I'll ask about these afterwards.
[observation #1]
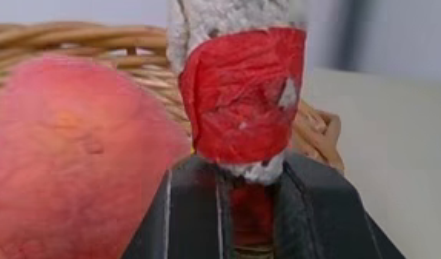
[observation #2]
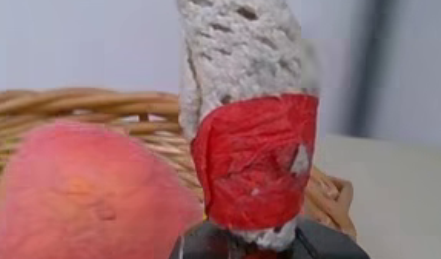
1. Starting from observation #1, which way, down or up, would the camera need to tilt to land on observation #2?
up
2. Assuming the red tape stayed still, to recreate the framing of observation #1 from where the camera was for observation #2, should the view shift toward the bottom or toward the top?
toward the bottom
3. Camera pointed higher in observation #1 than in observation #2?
no
